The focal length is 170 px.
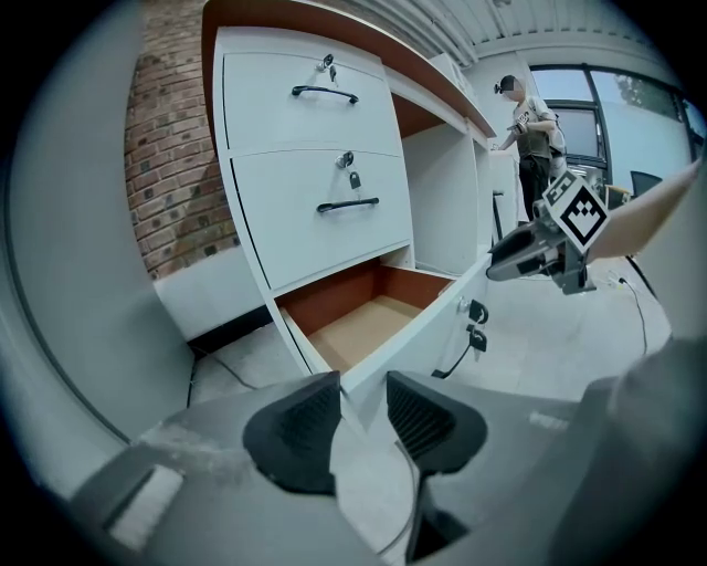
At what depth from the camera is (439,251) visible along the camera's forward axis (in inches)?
32.51

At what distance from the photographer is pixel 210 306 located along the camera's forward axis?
20.21 inches

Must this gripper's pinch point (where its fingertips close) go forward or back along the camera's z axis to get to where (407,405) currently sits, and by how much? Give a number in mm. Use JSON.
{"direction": "back", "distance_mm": 25}

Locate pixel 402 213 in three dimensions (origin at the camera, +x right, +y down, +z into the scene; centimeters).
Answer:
(9.3, -15.0, 31.9)

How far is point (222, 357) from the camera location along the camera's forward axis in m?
0.495

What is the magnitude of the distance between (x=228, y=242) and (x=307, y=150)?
569 millimetres

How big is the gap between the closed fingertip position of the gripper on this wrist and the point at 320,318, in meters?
0.261

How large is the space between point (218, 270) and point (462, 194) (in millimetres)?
1051

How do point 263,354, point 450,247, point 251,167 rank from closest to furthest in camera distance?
point 251,167
point 263,354
point 450,247

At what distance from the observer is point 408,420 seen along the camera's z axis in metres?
0.083

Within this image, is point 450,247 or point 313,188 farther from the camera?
point 450,247

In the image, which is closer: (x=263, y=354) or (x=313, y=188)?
(x=313, y=188)

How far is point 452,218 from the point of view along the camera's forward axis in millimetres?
696

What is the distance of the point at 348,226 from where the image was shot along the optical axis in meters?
0.253

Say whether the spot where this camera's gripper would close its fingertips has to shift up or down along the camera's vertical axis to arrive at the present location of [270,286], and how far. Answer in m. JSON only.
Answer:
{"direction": "up", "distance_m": 0.054}

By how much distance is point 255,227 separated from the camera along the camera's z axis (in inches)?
6.94

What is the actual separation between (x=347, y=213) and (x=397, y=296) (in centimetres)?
24.5

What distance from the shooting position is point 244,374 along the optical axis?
1.390 feet

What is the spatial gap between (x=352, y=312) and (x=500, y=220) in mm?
1611

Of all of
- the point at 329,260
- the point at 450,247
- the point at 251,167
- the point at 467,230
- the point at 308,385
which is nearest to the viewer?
the point at 308,385

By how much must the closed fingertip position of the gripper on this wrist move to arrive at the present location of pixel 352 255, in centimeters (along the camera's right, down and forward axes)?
(-1.5, -10.5, 16.2)

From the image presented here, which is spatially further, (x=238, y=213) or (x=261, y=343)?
(x=261, y=343)

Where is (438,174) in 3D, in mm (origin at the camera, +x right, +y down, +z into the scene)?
(379, -532, 650)

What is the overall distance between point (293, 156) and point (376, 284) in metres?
0.331

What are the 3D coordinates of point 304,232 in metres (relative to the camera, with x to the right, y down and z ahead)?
(-0.071, -0.074, 0.214)

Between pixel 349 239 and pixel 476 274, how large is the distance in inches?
7.68

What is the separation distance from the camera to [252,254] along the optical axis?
0.597ft
